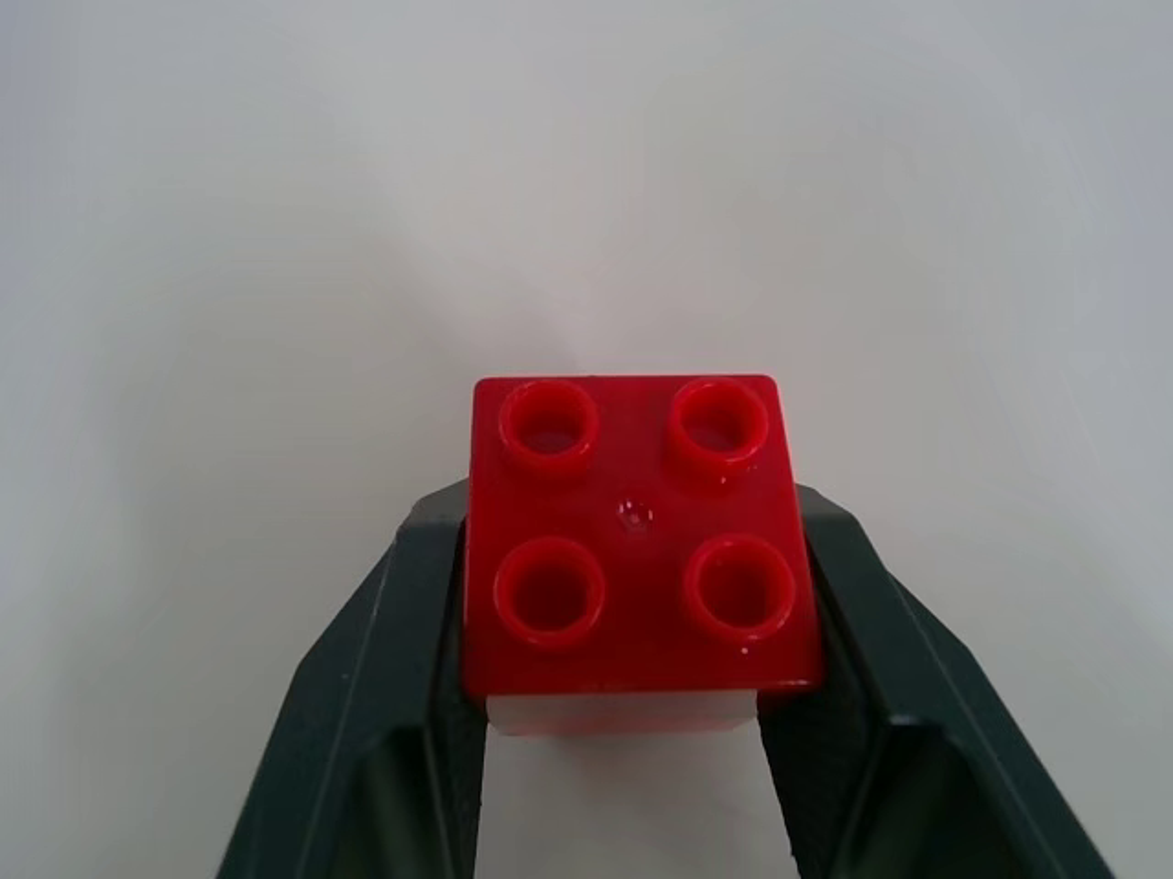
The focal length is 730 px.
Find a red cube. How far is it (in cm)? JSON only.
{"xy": [642, 599], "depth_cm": 6.6}
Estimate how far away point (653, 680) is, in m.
0.06
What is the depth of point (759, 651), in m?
0.07
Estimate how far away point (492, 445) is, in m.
0.07
